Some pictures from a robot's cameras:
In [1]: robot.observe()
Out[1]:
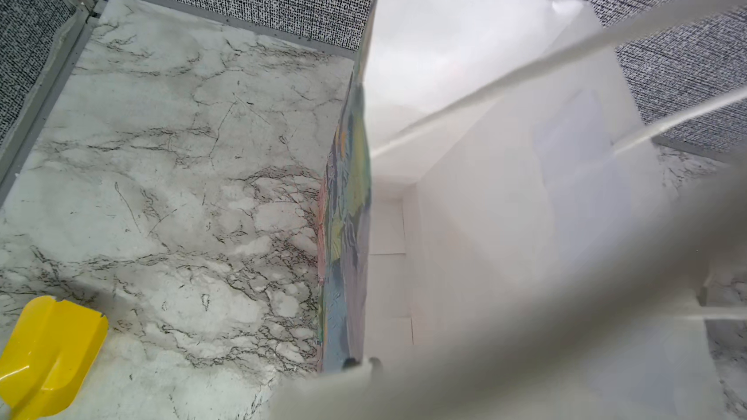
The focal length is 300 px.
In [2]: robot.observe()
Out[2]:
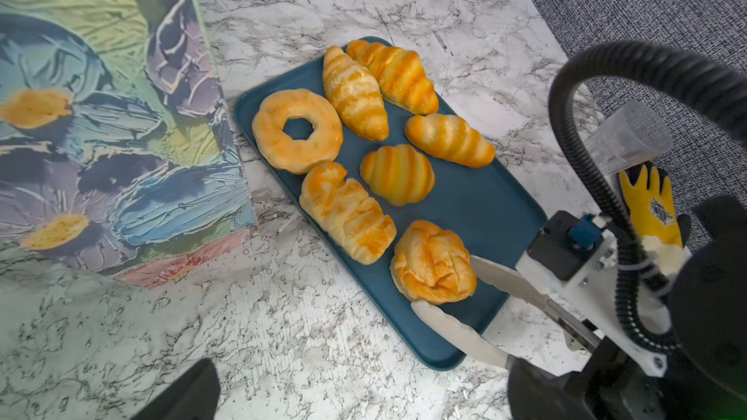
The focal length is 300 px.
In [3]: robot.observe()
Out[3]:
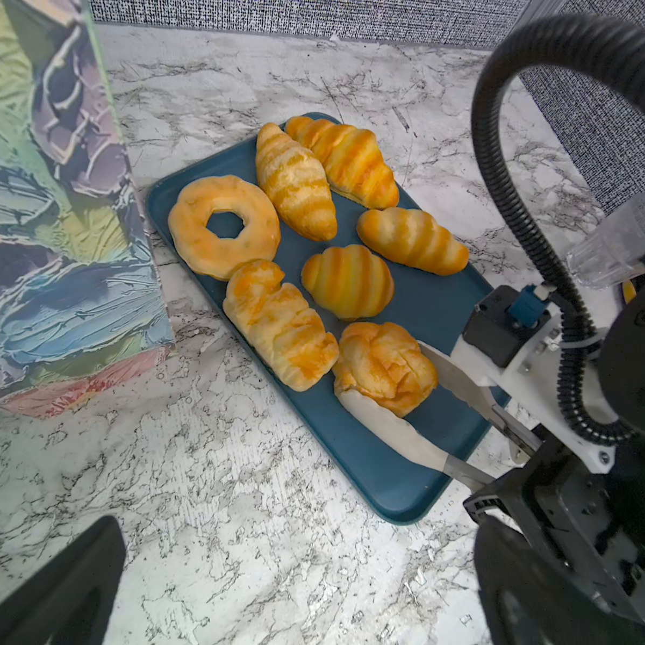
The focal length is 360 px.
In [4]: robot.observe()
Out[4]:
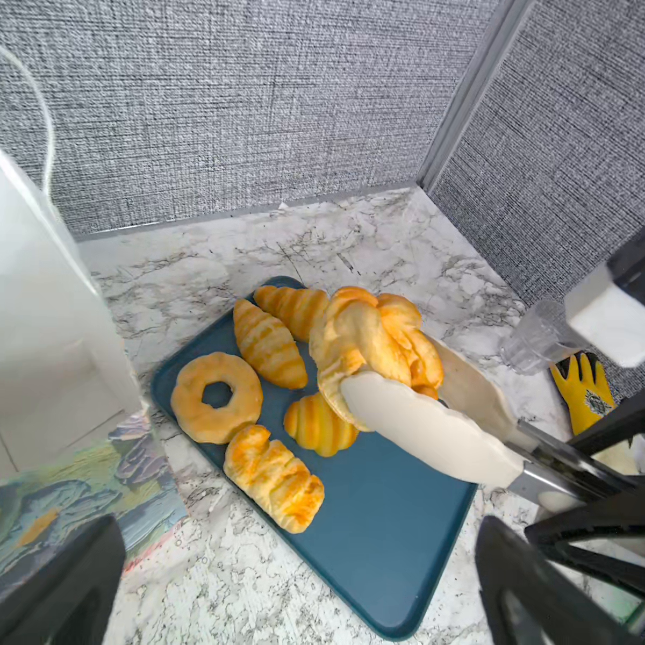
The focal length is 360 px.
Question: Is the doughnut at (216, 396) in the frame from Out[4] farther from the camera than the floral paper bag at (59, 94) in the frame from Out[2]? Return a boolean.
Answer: True

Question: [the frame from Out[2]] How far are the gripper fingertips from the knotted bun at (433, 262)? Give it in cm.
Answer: 22.1 centimeters

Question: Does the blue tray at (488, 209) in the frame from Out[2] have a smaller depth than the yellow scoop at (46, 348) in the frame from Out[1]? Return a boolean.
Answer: False

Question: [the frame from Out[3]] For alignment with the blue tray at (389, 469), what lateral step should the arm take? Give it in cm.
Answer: Right 8.6 centimeters

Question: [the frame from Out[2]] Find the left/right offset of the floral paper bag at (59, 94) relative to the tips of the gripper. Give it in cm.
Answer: Left 10.8 centimeters

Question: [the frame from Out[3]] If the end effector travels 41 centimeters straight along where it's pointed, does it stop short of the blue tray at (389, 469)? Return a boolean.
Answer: False

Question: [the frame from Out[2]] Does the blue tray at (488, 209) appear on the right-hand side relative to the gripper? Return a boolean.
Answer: True

